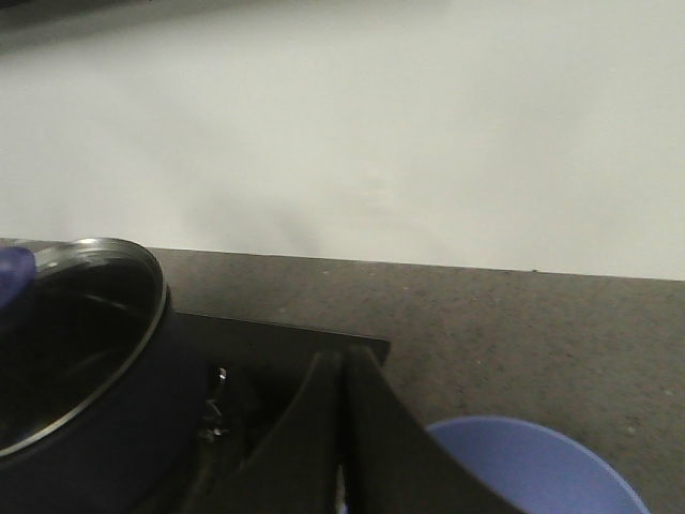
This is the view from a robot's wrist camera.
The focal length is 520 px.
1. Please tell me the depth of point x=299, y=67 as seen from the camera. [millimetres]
445 mm
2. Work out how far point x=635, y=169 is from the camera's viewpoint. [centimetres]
39.6 cm
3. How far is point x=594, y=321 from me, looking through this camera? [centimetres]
41.4 cm
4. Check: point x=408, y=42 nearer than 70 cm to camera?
yes
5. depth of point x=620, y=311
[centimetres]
41.6 cm
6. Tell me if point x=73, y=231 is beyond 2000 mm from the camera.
no
